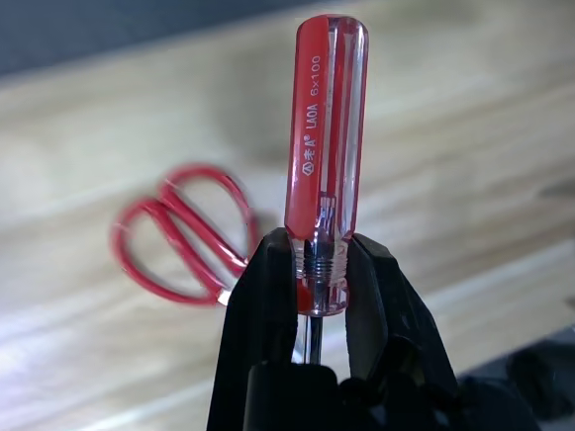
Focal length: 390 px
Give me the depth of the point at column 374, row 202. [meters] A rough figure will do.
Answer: 0.27
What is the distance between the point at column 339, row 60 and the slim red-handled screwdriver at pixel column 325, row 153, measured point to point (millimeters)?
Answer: 29
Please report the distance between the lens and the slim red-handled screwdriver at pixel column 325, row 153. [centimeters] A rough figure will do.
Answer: 12
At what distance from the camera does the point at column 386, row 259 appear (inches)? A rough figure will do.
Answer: 4
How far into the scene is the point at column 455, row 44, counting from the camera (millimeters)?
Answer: 302
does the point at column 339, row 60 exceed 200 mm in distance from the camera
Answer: No
